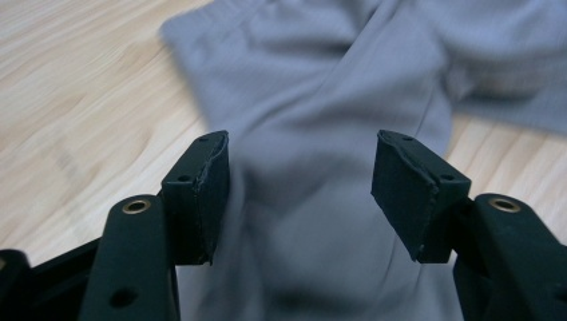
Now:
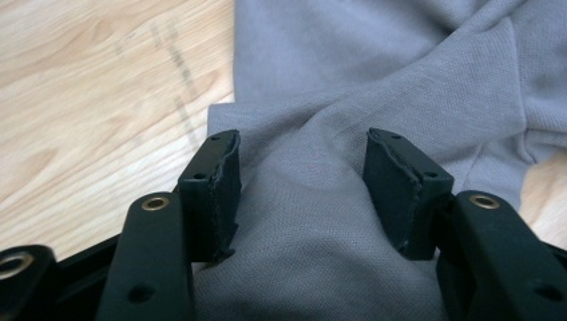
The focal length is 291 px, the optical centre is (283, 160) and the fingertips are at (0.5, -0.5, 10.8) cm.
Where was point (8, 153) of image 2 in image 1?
out of view
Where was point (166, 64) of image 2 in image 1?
[52, 168]
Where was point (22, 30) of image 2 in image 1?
out of view
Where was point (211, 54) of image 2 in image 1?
[94, 149]
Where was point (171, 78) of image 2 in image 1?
[57, 179]
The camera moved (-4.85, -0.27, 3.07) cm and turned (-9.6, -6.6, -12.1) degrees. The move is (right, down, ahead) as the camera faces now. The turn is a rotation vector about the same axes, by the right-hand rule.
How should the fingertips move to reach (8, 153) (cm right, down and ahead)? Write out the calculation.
In image 1: out of view, so can't triangulate
Depth ~ 13.9 cm
Right of the camera ~ -13.3 cm
Down from the camera ~ -0.4 cm
From the fingertips = (right, down, depth) - fingertips = (-13.3, -0.4, 13.9) - (0.5, -0.5, 10.8) = (-13.8, 0.1, 3.1) cm
Would closing now pinch that exact spot? no
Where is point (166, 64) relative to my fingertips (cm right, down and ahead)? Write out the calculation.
In image 1: (52, 168)
Lens distortion: small
Without the rotation = (52, 168) rotated by (9.6, 6.6, 12.1) degrees = (106, 78)
Parallax in x = 106 - 166 = -60 px
Pixels from centre = 106 - 283 = -177 px
Depth = (focal length * move right - pixels from centre * move ahead) / parallax = (291 * (-4.85) - (-177) * 3.07) / (-60) = (-1411.35 - (-543.39)) / (-60) = -867.96 / (-60) = 14.5 cm
Right of the camera = (x - centre x) * depth / focal length = (166 - 283) * 14.5 / 291 = -5.8 cm
Down from the camera = (y - centre y) * depth / focal length = (64 - 160) * 14.5 / 291 = -4.8 cm
From the fingertips = (right, down, depth) - fingertips = (-5.8, -4.8, 14.5) - (0.5, -0.5, 10.8) = (-6.3, -4.3, 3.7) cm
Would closing now pinch that exact spot? no
